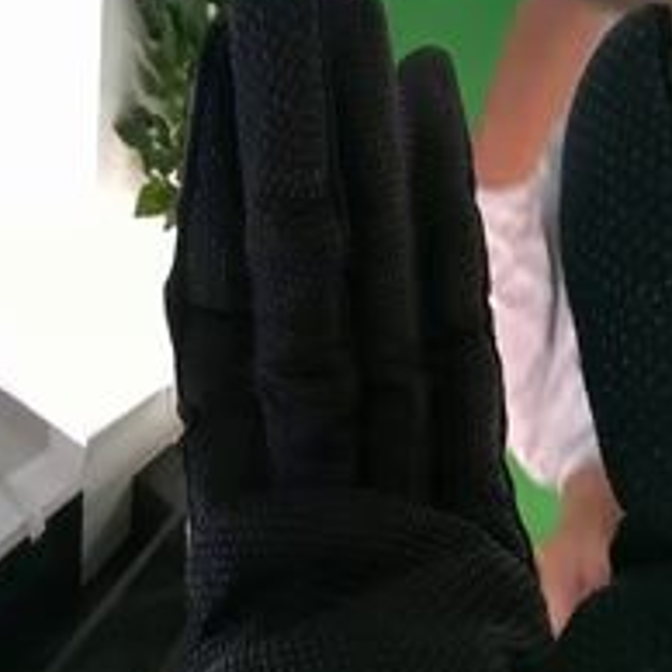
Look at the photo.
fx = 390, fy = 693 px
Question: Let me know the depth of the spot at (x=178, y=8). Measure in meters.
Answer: 2.287

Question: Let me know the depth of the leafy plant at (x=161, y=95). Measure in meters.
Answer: 2.362

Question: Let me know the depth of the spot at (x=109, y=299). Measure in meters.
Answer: 2.703

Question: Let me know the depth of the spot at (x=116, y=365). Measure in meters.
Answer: 2.914

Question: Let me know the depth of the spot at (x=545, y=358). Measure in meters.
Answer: 0.581

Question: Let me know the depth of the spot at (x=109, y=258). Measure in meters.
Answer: 2.600

